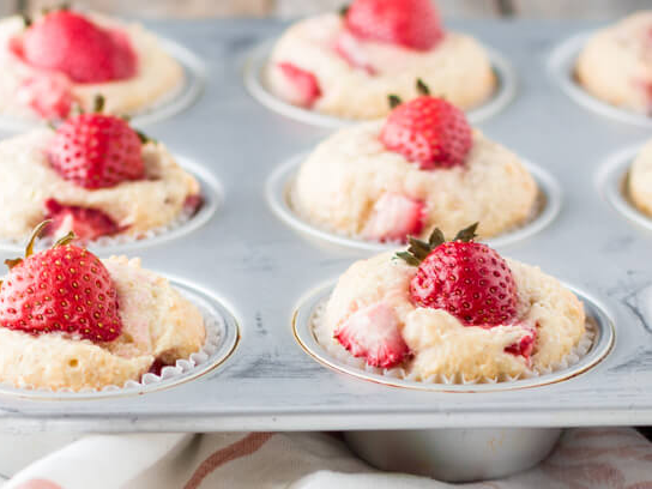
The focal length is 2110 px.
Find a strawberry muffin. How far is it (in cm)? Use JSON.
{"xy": [452, 315], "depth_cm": 49.7}
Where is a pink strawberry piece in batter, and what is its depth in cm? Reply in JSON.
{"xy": [79, 221], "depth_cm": 55.4}
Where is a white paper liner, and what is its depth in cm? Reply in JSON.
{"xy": [106, 390], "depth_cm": 48.9}
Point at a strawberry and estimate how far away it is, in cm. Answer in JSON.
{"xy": [58, 293], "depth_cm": 49.1}
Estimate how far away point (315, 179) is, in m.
0.57
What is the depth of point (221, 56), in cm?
66.6
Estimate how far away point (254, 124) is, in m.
0.62
